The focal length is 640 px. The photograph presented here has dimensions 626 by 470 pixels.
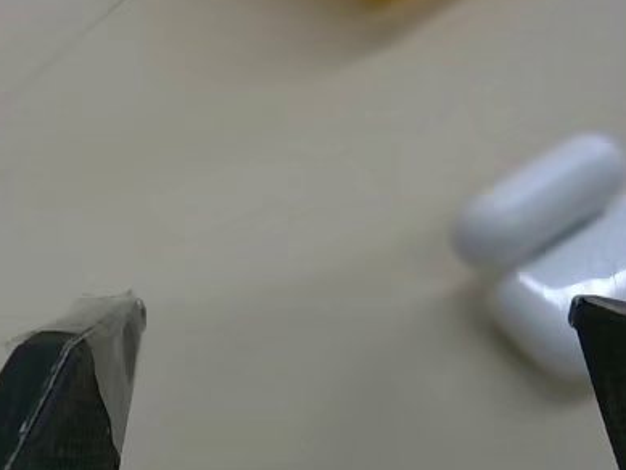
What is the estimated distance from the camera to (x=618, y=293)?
0.149 metres

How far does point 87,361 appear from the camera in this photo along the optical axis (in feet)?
0.248

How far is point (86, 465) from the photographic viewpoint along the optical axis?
2.82 inches

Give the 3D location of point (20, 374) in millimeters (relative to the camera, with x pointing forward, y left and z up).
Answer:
(67, 32, -15)

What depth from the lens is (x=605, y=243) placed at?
0.510ft

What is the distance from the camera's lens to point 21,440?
0.193 feet

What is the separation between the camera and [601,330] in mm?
95

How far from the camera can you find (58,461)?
64mm

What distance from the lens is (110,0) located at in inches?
13.34

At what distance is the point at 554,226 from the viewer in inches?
6.16

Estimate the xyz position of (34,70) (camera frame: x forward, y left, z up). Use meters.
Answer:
(0.325, 0.145, 0.085)

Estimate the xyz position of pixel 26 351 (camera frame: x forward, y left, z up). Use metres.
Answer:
(0.071, 0.033, -0.014)
